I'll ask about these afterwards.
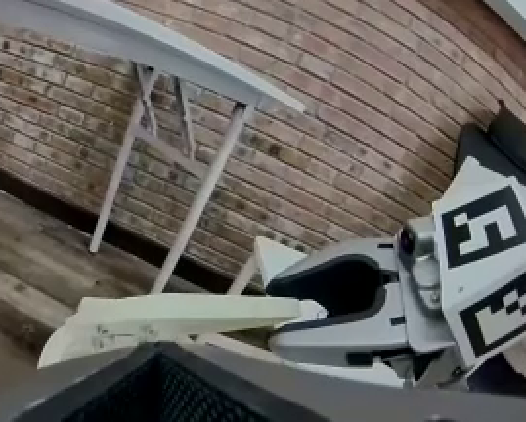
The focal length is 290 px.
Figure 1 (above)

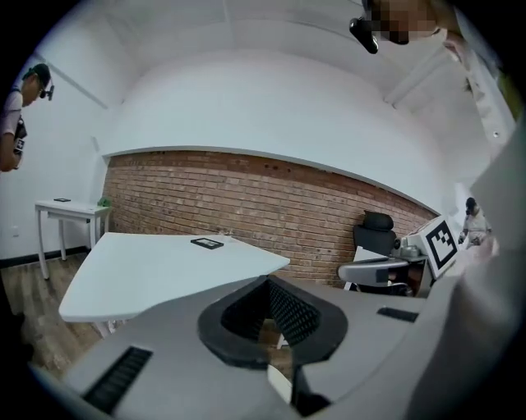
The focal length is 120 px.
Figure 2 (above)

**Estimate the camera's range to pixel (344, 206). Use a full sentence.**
From where the picture was taken, pixel (344, 206) is about 1.011 m away.

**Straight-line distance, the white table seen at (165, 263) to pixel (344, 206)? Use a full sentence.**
The actual distance between the white table seen at (165, 263) and pixel (344, 206) is close to 1.286 m.

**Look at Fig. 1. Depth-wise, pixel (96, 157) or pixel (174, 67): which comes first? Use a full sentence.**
Comparing pixel (96, 157) with pixel (174, 67), the nearer to the camera is pixel (174, 67).

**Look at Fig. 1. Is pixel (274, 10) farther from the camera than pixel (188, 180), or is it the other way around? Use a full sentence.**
Of the pair pixel (274, 10) and pixel (188, 180), the one farther out is pixel (188, 180).

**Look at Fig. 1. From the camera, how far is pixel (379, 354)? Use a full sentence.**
The depth of pixel (379, 354) is 0.199 m.

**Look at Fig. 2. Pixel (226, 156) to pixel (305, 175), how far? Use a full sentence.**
The vector from pixel (226, 156) to pixel (305, 175) has a length of 0.708 m.

